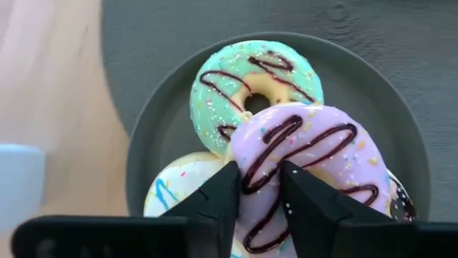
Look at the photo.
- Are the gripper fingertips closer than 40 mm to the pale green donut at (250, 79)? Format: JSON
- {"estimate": false}
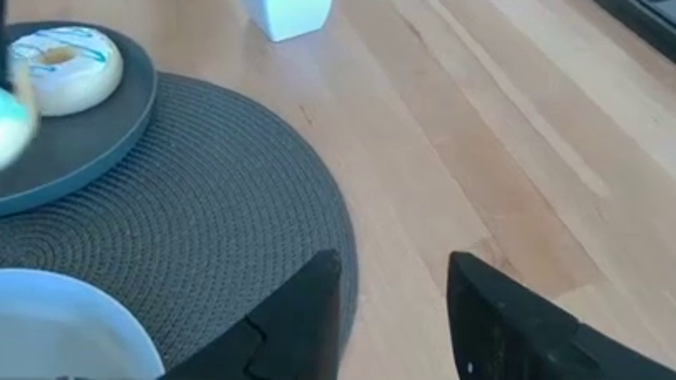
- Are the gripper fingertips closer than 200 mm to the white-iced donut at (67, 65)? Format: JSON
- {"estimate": false}
